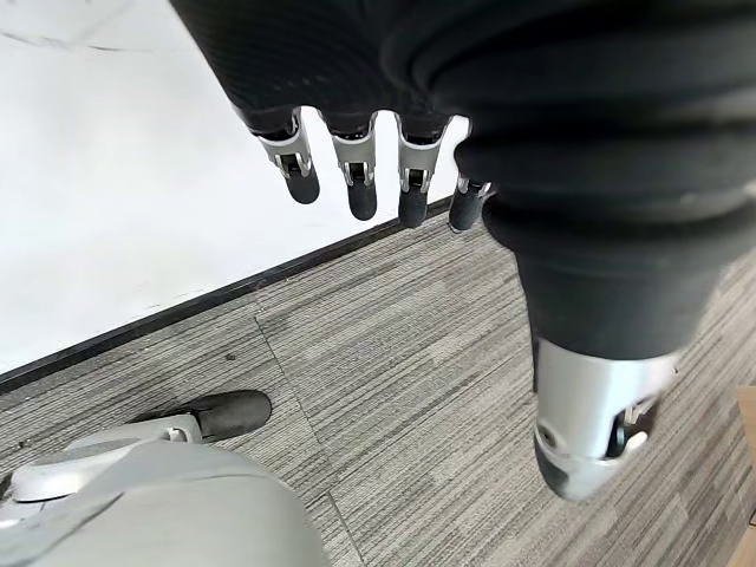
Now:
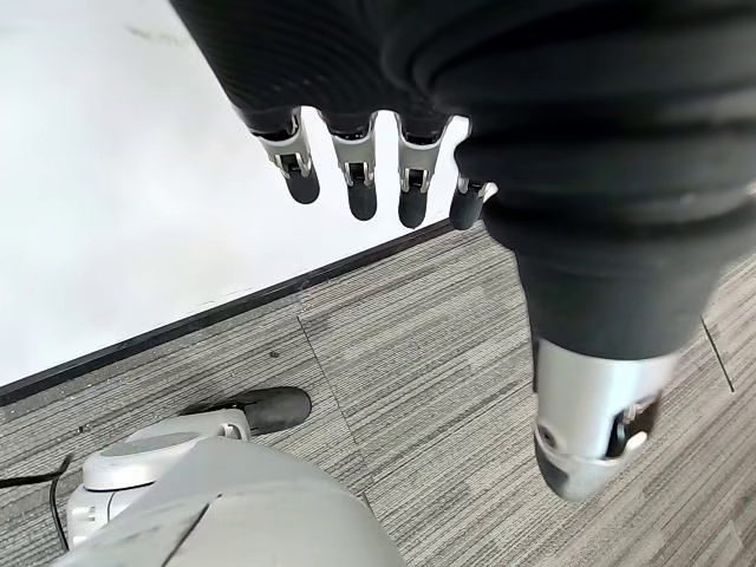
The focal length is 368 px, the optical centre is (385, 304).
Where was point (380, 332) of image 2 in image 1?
[343, 330]
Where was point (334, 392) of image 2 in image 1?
[296, 393]
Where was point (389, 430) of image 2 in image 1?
[353, 428]
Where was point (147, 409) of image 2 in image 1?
[93, 420]
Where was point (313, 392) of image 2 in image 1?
[274, 394]
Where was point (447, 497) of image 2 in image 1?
[412, 490]
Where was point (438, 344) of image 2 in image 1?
[401, 339]
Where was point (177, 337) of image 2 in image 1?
[123, 343]
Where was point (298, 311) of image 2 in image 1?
[255, 311]
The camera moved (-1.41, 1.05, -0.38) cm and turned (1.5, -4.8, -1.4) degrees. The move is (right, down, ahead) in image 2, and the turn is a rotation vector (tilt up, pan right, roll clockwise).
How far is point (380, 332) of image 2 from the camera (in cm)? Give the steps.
Match in image 1: (343, 330)
Lens distortion: small
Without the rotation = (343, 330) rotated by (-1.5, 4.8, 1.4) degrees = (373, 339)
Shift in x = 373 − 380 = -7 px, too small to triangulate
Depth ≈ 63.6 cm
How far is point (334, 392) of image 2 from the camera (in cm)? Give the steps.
Match in image 1: (296, 393)
Lens distortion: small
Without the rotation = (296, 393) rotated by (-1.5, 4.8, 1.4) degrees = (325, 400)
Shift in x = 325 − 334 = -9 px, too small to triangulate
Depth ≈ 59.6 cm
